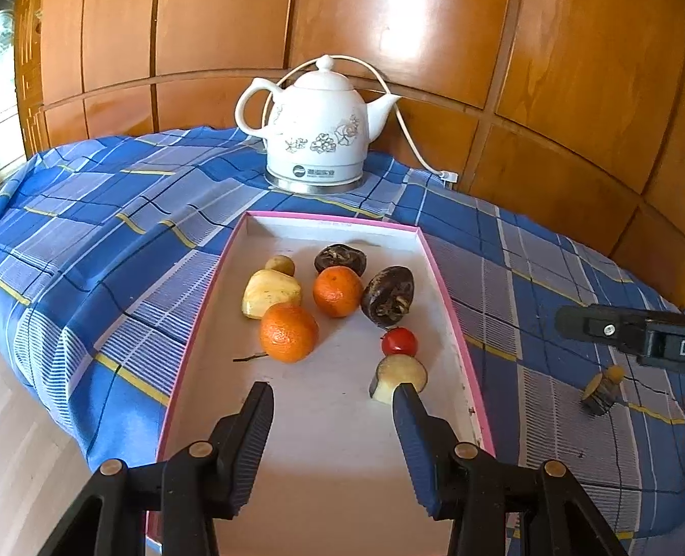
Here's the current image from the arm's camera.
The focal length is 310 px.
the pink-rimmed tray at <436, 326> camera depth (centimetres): 25.1
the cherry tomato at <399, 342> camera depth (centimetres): 21.2
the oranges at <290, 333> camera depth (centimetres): 19.1
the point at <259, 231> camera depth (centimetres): 31.9
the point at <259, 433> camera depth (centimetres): 8.8
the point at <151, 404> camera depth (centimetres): 16.7
